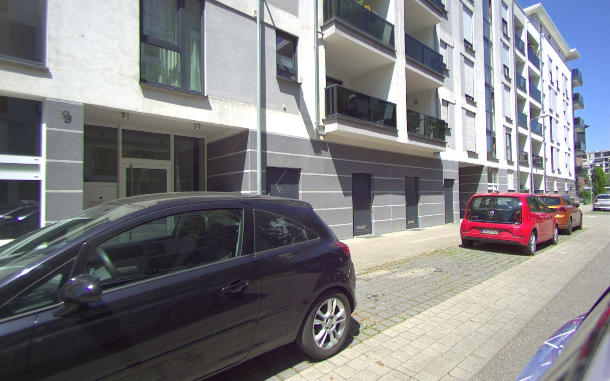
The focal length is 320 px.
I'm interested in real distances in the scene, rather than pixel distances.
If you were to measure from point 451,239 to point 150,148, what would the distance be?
36.1 feet

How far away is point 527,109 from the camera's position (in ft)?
81.5

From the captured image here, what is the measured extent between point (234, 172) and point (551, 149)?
32.2 m

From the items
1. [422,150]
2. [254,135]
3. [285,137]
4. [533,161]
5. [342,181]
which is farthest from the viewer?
[533,161]

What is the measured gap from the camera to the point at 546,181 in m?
27.7

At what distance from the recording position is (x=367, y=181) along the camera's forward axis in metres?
11.2

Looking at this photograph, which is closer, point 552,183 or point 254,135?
point 254,135

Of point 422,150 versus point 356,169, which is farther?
point 422,150

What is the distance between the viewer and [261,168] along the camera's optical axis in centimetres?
807

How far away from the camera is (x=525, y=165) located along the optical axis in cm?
2352

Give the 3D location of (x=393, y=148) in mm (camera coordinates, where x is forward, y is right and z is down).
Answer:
(12173, 3573, -1442)

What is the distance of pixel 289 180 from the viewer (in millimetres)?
8898

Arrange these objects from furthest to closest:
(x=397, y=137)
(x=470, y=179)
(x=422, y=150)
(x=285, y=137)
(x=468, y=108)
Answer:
(x=470, y=179) → (x=468, y=108) → (x=422, y=150) → (x=397, y=137) → (x=285, y=137)

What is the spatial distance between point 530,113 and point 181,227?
3410cm

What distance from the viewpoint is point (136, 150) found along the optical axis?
458 inches

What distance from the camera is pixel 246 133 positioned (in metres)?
8.09

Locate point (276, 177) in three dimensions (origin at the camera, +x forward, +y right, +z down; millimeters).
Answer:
(8606, -676, -237)

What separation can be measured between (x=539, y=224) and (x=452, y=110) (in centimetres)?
954

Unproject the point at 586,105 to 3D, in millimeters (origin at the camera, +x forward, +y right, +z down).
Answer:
(39096, 35348, -9702)

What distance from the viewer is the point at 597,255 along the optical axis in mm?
7340

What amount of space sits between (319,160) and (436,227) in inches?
268

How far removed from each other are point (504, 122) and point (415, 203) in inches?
488

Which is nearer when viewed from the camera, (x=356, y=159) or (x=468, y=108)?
(x=356, y=159)
